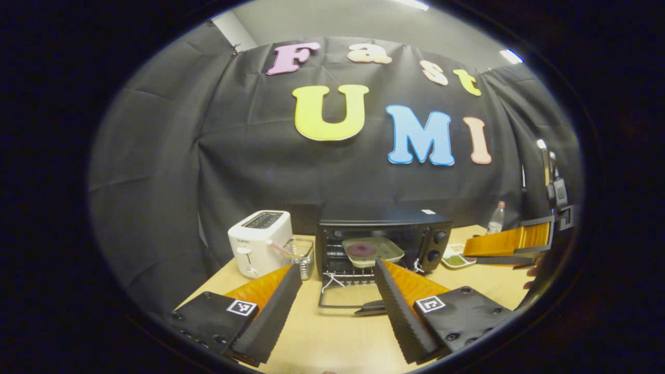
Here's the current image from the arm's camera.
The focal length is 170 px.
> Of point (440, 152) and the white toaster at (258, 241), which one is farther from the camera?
point (440, 152)
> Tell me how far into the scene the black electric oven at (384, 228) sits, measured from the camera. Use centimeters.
36
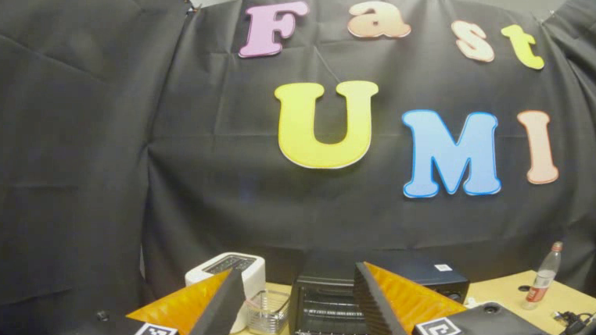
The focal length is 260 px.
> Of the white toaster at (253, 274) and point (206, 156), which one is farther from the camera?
point (206, 156)
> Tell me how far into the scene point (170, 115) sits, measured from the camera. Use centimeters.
88
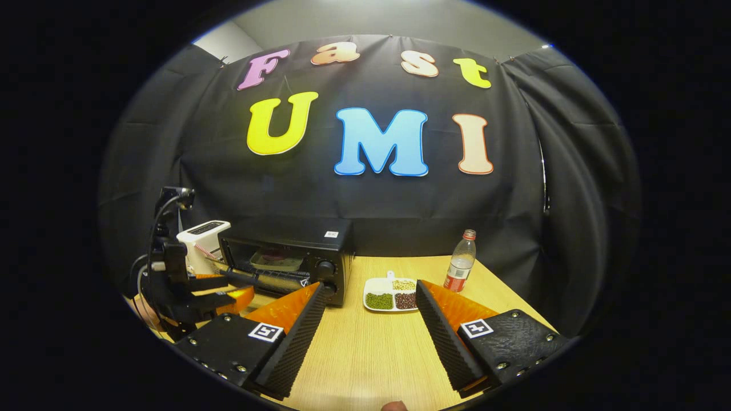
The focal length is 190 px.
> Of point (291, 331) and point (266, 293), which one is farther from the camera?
point (266, 293)
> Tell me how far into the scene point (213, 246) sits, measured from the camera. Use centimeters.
41
